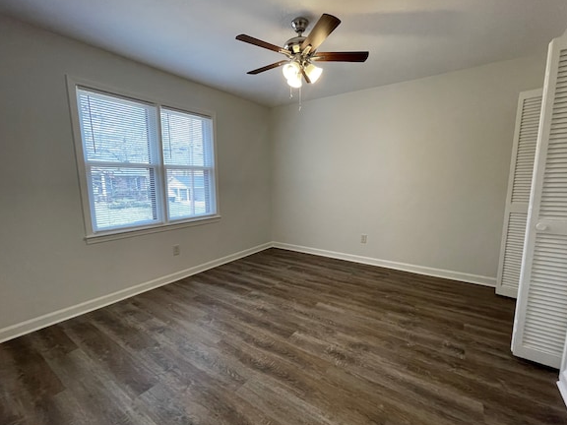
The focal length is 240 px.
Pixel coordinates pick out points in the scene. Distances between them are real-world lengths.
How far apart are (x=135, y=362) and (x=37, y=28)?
2.80 meters

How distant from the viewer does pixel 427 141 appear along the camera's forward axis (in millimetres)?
3087

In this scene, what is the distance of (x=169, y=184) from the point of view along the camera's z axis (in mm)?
3141

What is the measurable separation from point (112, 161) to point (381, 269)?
3.58 meters

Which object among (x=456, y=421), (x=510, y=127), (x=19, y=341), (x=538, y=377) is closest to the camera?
(x=456, y=421)

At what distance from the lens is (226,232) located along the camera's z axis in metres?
3.91

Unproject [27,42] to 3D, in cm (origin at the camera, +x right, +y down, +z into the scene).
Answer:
(-207, -137, 207)

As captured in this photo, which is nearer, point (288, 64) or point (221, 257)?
point (288, 64)

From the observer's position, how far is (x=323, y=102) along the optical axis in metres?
3.84

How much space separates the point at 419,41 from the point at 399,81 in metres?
0.95

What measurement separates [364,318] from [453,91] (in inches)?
110

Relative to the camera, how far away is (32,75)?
210 centimetres

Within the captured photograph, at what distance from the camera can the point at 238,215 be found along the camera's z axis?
409 cm

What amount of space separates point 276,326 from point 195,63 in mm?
2858

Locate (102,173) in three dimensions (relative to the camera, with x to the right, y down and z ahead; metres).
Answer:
(-1.83, -0.39, 2.54)

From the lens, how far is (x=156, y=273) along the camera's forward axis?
3019 mm

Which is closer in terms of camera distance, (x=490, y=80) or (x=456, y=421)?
(x=456, y=421)

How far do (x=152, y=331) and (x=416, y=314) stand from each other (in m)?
2.43

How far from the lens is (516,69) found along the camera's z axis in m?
2.54

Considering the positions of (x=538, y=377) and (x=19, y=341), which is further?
(x=19, y=341)

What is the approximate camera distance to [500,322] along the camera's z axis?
213 centimetres

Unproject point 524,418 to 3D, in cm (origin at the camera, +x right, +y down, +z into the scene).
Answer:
(129, 111, 125)

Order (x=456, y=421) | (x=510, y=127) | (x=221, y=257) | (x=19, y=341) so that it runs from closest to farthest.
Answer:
(x=456, y=421)
(x=19, y=341)
(x=510, y=127)
(x=221, y=257)
